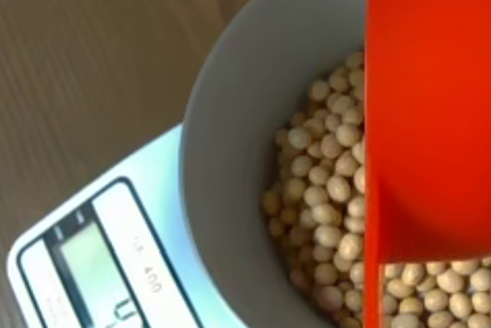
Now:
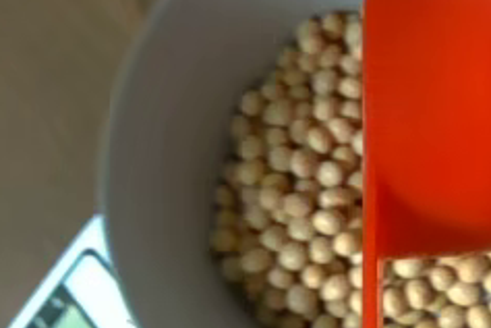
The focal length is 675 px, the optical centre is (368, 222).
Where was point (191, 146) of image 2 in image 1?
[257, 106]
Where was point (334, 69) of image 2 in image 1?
hidden
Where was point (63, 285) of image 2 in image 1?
[89, 203]
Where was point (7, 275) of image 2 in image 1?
[30, 184]
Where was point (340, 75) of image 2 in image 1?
hidden
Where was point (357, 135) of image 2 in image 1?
hidden
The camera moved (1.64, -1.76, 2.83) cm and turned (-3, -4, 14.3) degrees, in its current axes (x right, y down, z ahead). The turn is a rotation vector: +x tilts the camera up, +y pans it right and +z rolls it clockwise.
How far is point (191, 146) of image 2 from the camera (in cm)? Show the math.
In image 1: (257, 106)
Lens distortion: small
Without the rotation = (257, 106) rotated by (3, 4, -14.3) degrees = (274, 96)
Disparity in x = 274 - 191 = 83 px
Pixels from centre = 274 - 368 = -94 px
Depth = (focal length * move right - pixels from centre * move ahead) / disparity = (675 * 1.64 - (-94) * 2.83) / 83 = (1107 - (-266.02)) / 83 = 1373.02 / 83 = 16.5 cm
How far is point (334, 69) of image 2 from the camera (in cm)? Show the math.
In image 1: hidden, so can't triangulate
Estimated depth ~ 17.0 cm
